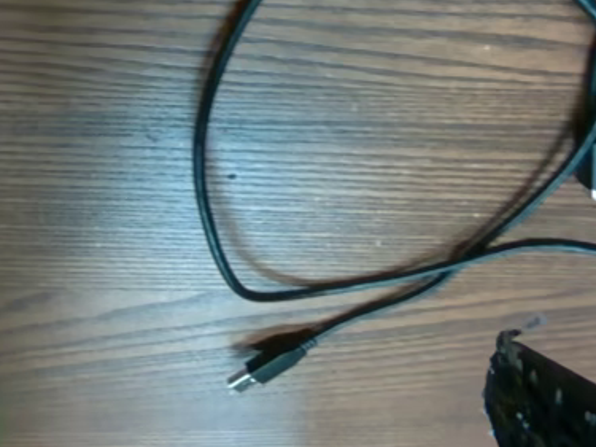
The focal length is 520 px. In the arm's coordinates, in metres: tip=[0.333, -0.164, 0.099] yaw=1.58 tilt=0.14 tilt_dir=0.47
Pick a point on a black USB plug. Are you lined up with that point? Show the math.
Black USB plug: at (282, 350)
Going straight down, the gripper lands at: (223, 106)
Error right in the image ≈ 0.028 m
Error up in the image ≈ -0.137 m
Image right, in the arm's axes = (cos(yaw), sin(yaw)) = (cos(1.58), sin(1.58)) = (-0.009, 1.000)
Image up, in the arm's axes = (-sin(yaw), cos(yaw)) = (-1.000, -0.009)
Move = error right · image right + error up · image up = 0.028 · (-0.009, 1.000) + (-0.137) · (-1.000, -0.009) = (0.137, 0.029) m
Target = tip + move = (0.333, -0.164) + (0.137, 0.029) = (0.470, -0.135) m
Distance to move = √(0.137² + 0.029²) = 0.140 m
Lined up (within 0.02 m)? 0.140 ≥ 0.02, so no
